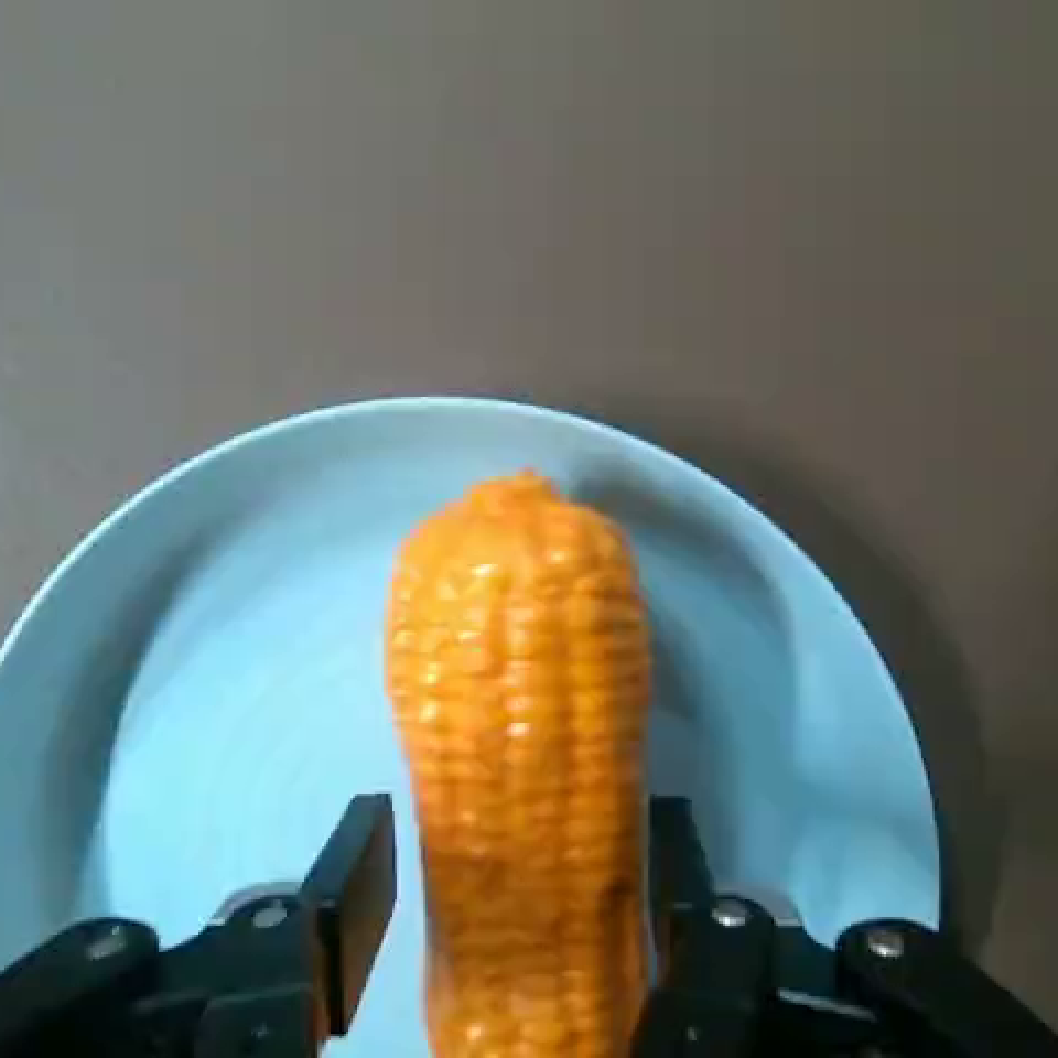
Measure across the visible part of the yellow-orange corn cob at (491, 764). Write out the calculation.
Real span ≈ 3.6 cm
Opposite edges: (411, 764), (640, 764)
Span in pixels = 640 − 411 = 229 px
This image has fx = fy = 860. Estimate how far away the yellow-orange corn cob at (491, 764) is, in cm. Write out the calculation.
Depth = focal length × real span ÷ span in pixels = 860 × 3.6 ÷ 229 = 13.5 cm
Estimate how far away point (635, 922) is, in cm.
13.6
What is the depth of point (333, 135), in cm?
16.3
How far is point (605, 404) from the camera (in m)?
0.166
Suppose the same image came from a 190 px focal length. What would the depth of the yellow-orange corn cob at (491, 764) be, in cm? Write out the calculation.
Depth = focal length × real span ÷ span in pixels = 190 × 3.6 ÷ 229 = 3.0 cm
